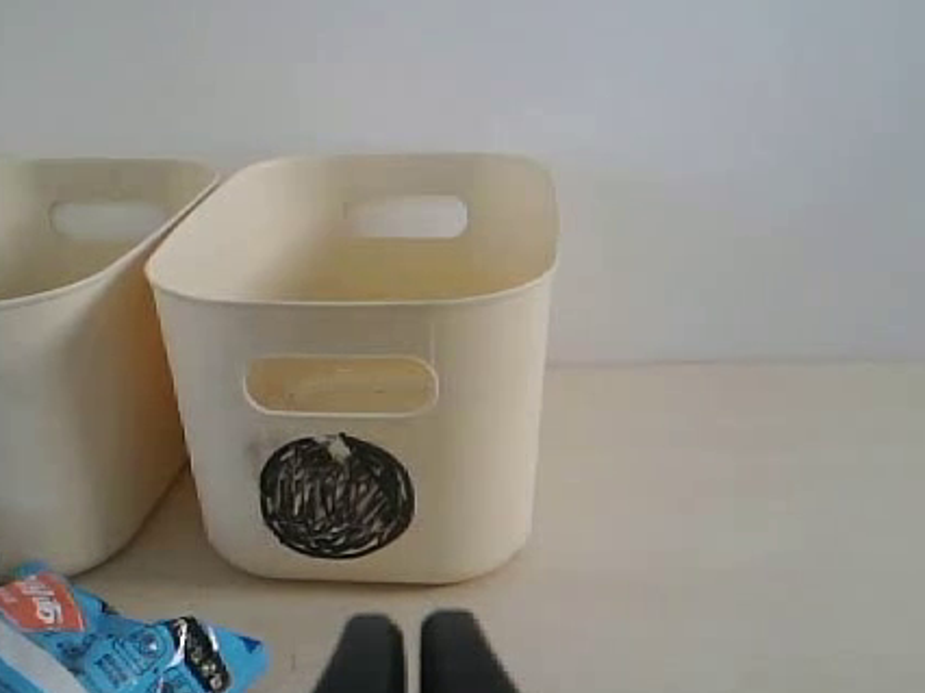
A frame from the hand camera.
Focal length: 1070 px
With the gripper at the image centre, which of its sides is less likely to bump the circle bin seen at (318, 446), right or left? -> right
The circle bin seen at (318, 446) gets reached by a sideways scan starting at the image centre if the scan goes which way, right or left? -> left
